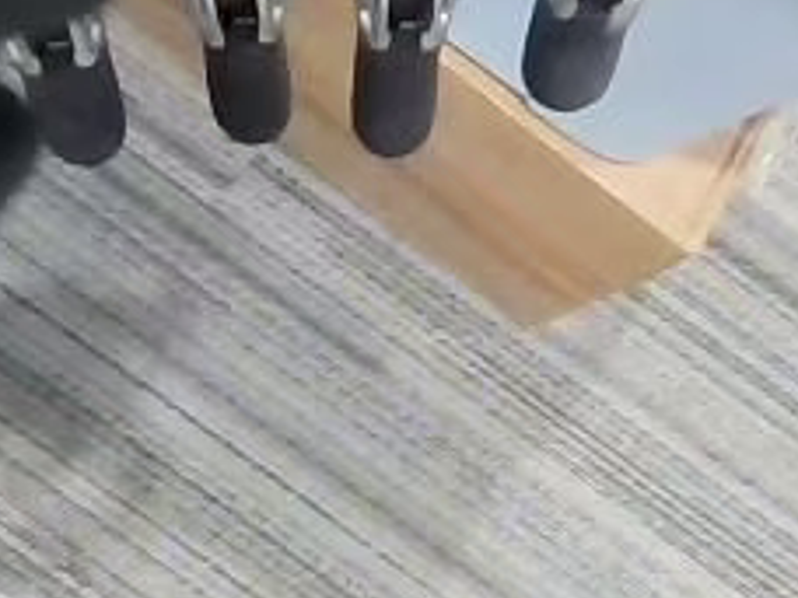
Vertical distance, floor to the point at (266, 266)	0 cm
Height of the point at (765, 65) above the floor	29 cm
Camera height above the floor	63 cm
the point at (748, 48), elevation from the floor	29 cm
